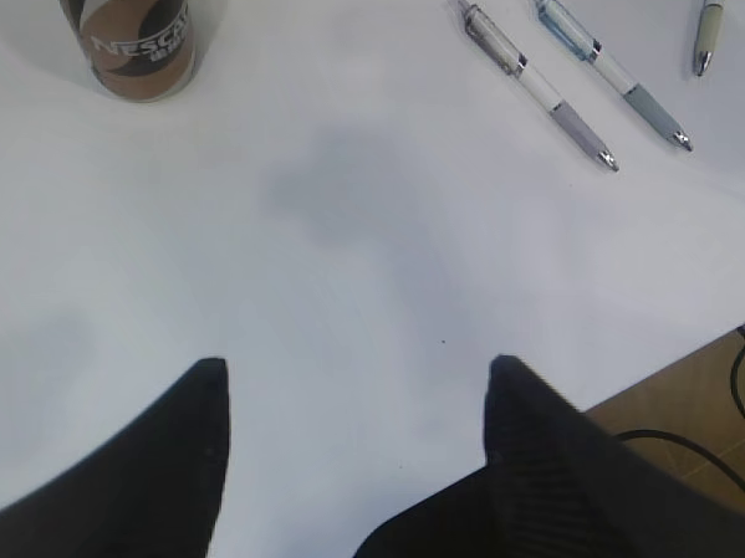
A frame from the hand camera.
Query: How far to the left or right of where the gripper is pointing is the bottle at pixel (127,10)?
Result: From here, 9.8 cm left.
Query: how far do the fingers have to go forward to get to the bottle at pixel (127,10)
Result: 18.2 cm forward.
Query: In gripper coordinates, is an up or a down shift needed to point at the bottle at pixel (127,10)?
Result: The gripper should go up.
